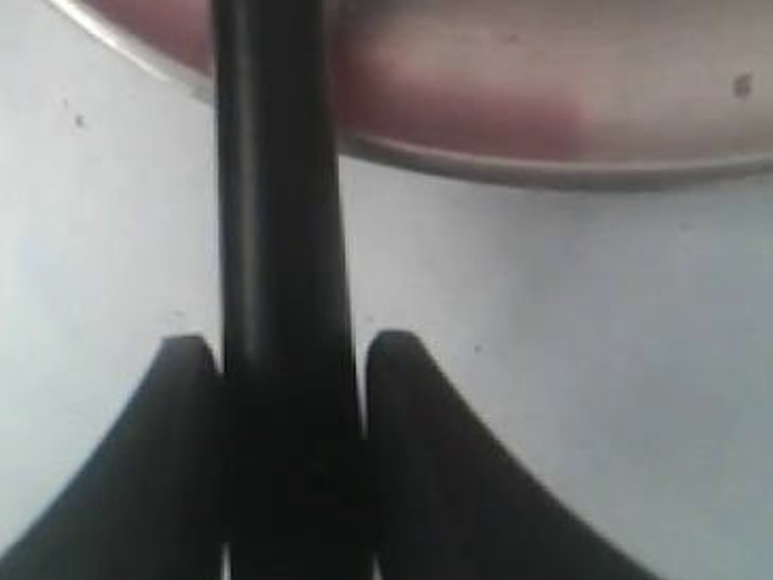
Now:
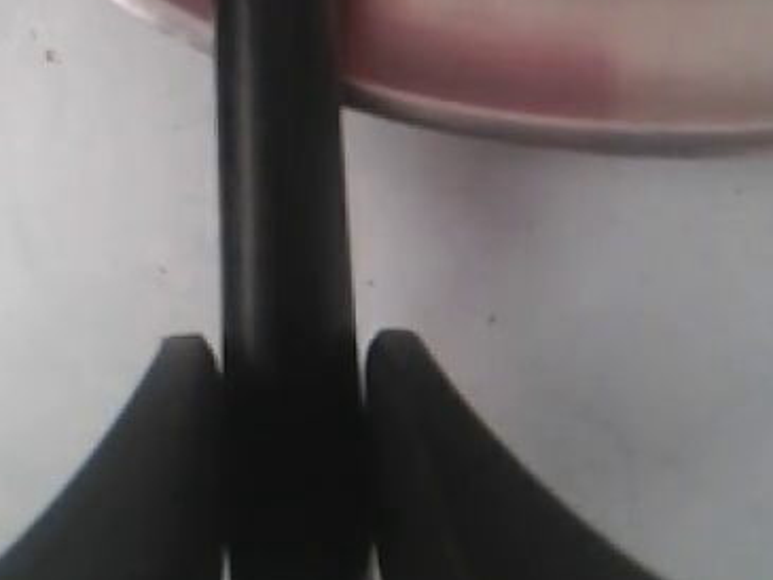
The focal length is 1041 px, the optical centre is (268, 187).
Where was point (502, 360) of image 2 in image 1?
[489, 386]
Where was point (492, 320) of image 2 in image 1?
[479, 350]
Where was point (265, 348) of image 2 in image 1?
moved
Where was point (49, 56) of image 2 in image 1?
[79, 121]
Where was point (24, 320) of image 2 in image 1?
[49, 364]
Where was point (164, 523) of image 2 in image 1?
on the gripper
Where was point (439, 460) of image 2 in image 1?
on the gripper
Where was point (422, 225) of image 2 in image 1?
[415, 265]
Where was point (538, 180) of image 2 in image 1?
[517, 223]
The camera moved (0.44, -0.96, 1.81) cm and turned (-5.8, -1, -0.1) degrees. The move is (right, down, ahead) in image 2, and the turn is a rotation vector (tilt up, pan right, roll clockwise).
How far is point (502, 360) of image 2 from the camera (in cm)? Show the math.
Same point in image 1: (489, 386)
Lens distortion: small
Corrected for the turn = (489, 386) rotated by (5.8, 1, 0.1) degrees = (505, 279)
Parallax in y = 279 − 360 = -81 px
Pixels from centre = 279 − 187 = 92 px
Depth = (focal length × move down − pixels from centre × move ahead) ÷ parallax = (1041 × (-0.96) − 92 × 1.81) ÷ (-81) = (-999.36 − 166.52) ÷ (-81) = -1165.88 ÷ (-81) = 14.4 cm
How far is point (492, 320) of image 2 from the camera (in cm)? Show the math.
Same point in image 1: (479, 350)
Lens distortion: small
Corrected for the turn = (479, 350) rotated by (5.8, 1, 0.1) degrees = (495, 244)
Parallax in y = 244 − 320 = -76 px
Pixels from centre = 244 − 187 = 57 px
Depth = (focal length × move down − pixels from centre × move ahead) ÷ parallax = (1041 × (-0.96) − 57 × 1.81) ÷ (-76) = (-999.36 − 103.17) ÷ (-76) = -1102.53 ÷ (-76) = 14.5 cm
